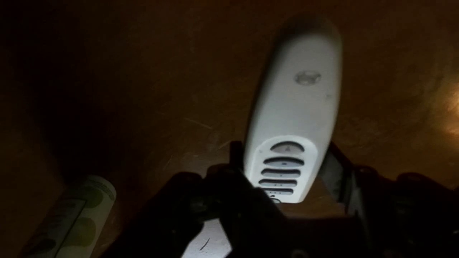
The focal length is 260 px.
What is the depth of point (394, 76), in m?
0.268
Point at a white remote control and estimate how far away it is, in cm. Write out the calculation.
Position in the image: (293, 107)
Edge pixels: (255, 96), (335, 121)
Apparent size = √((335 - 255)² + (121 - 96)²) = 84 px
Physical size ≈ 4.1 cm
Distance from the camera = focal length × physical size / apparent size = 260 × 4.1 / 84 = 12.7 cm
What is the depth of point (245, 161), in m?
0.149
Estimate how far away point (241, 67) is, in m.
0.252
